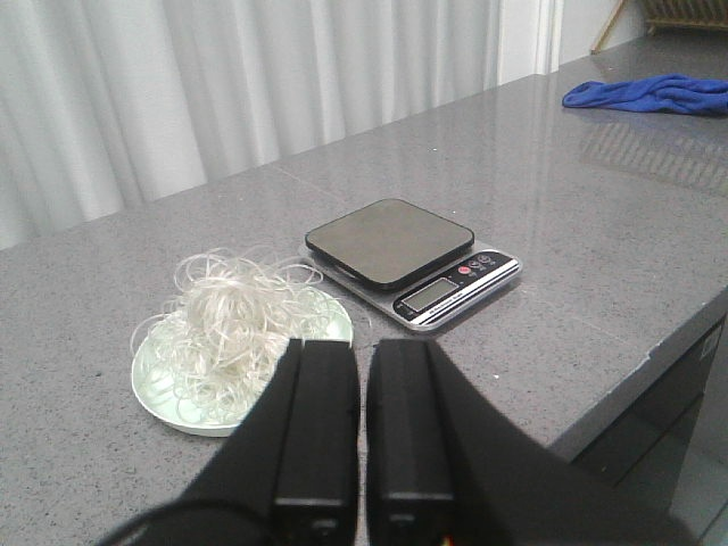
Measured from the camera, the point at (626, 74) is 1173 mm away.
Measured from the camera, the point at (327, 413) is 89 mm away.
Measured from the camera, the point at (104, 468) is 401 mm away.
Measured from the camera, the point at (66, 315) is 575 mm away.
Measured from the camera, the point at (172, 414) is 415 mm away.
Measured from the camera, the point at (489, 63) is 1181 mm away.
